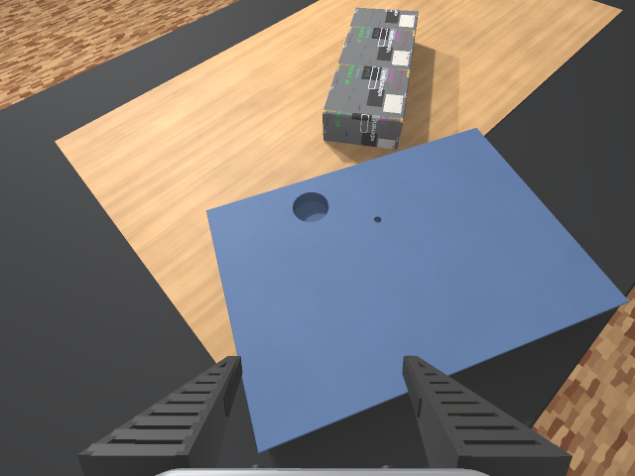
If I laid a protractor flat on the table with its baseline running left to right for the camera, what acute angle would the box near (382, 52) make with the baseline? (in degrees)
77

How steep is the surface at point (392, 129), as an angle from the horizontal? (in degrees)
90

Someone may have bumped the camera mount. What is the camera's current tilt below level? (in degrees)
60

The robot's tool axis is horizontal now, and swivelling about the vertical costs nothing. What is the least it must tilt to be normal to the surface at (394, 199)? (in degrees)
90

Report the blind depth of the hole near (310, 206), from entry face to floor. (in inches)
0.4

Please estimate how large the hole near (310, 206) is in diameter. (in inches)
1.0

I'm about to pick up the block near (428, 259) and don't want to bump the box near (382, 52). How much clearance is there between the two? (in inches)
0.8

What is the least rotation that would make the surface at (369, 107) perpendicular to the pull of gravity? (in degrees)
0

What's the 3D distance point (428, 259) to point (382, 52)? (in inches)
8.2

